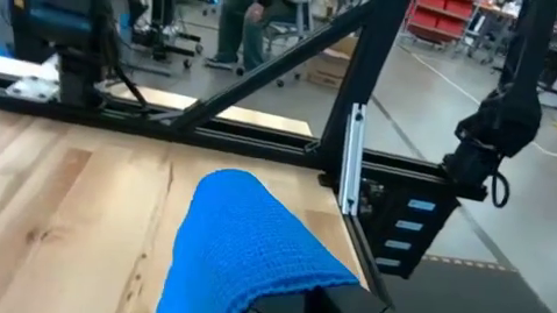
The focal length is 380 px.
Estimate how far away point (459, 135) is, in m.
0.61
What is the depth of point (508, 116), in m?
0.55
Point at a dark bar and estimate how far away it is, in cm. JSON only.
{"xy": [379, 30], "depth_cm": 46.1}
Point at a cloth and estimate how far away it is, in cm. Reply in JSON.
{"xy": [248, 254], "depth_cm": 10.2}
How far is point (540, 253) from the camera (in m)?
2.18
